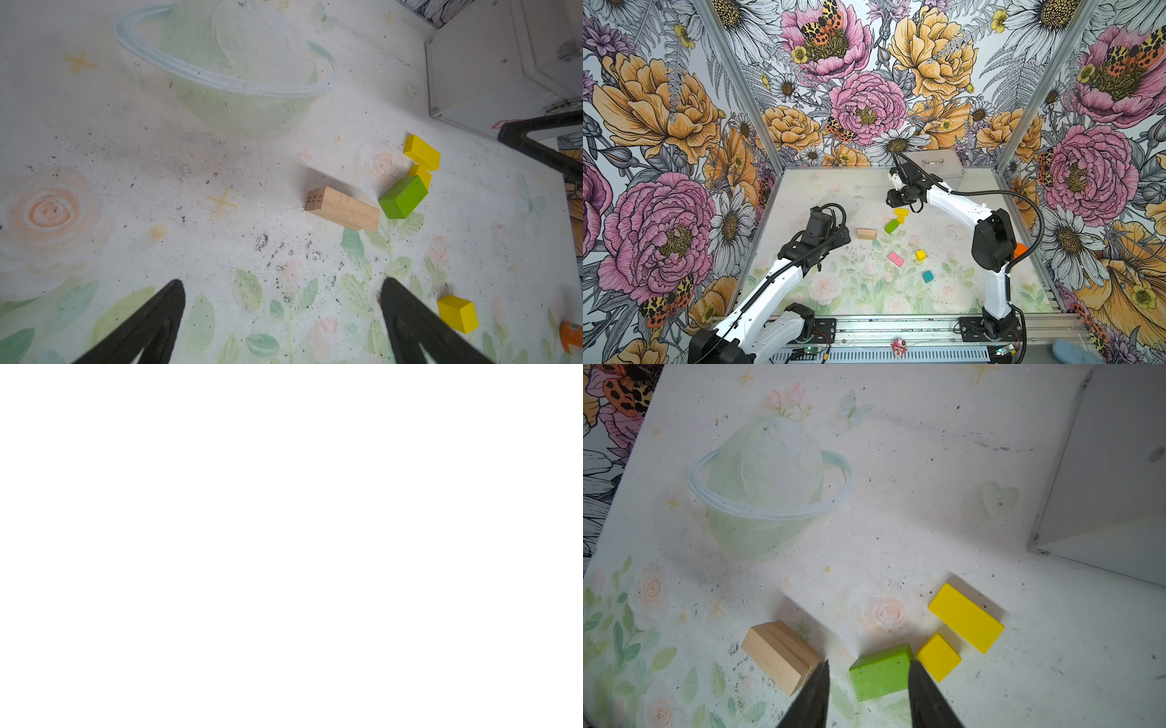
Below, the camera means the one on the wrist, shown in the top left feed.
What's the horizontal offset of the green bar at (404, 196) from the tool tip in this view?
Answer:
right: 16.4 centimeters
